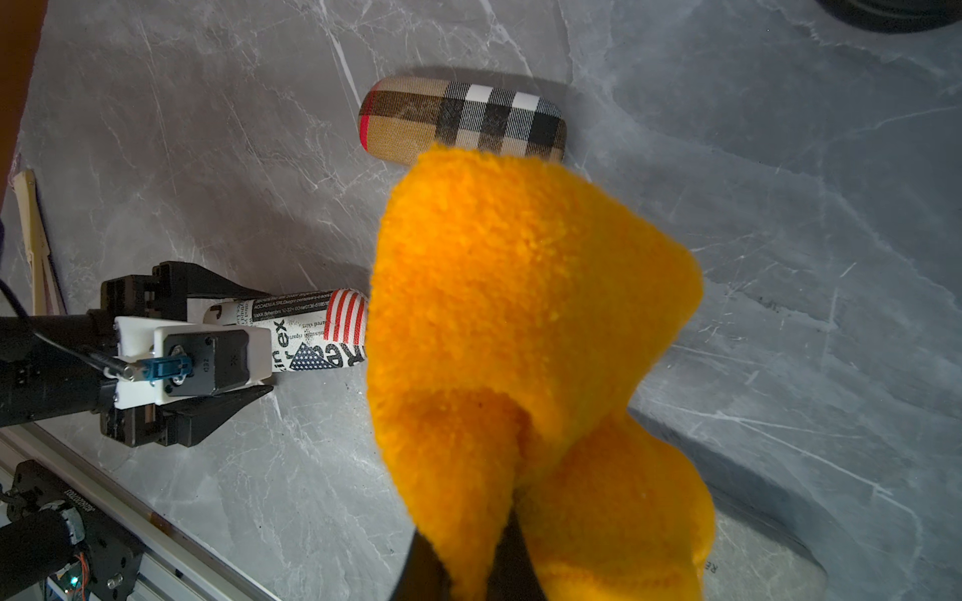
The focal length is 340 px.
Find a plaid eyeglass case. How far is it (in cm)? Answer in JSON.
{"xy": [416, 111], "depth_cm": 24.5}
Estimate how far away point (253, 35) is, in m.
0.33
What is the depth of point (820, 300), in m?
0.21
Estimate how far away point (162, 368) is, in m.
0.18
